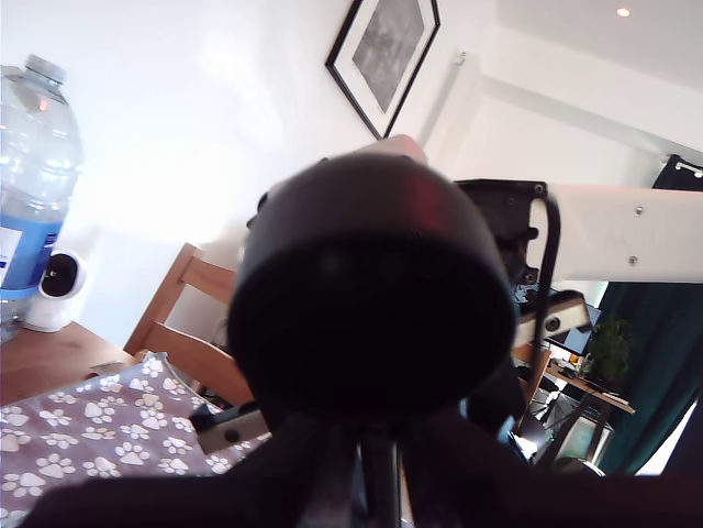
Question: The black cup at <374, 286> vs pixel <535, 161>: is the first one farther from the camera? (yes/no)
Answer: No.

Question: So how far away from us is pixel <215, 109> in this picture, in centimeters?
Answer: Looks like 121 centimeters.

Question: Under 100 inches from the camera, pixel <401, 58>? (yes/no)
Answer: Yes.

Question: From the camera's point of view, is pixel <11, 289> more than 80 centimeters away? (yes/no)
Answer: No.

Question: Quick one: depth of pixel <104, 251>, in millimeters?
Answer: About 1071 millimeters.

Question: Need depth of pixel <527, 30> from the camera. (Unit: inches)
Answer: Roughly 120 inches.

